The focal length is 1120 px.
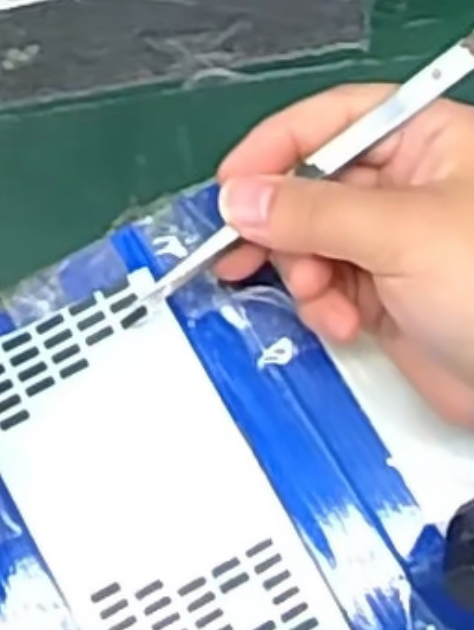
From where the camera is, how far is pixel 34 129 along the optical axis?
36.6 cm

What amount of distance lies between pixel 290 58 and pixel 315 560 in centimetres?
16.2

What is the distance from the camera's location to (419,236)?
276 mm

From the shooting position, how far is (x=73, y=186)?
361 mm

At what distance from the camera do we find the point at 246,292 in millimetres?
343

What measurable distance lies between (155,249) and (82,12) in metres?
0.088

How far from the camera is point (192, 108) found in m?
0.367

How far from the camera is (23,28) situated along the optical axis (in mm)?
374

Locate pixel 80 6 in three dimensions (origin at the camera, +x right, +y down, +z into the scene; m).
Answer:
(-0.050, -0.100, 0.375)

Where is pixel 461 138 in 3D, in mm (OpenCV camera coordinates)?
(60, -47, 295)

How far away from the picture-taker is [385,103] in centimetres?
30.6

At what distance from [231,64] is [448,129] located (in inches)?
3.84

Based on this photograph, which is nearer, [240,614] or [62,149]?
[240,614]

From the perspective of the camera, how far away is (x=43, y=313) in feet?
1.115

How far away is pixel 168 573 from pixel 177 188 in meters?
0.119

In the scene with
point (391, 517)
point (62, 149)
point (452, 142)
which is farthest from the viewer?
point (62, 149)

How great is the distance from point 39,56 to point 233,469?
14.9 centimetres

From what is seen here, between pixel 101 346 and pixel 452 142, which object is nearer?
pixel 452 142

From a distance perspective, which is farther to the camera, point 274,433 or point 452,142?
point 274,433

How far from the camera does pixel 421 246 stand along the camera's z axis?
0.276 meters

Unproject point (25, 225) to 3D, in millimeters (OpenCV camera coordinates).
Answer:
(-65, -27, 356)

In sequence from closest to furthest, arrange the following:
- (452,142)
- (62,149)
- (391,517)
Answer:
(452,142) < (391,517) < (62,149)

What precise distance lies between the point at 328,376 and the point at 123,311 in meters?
0.064
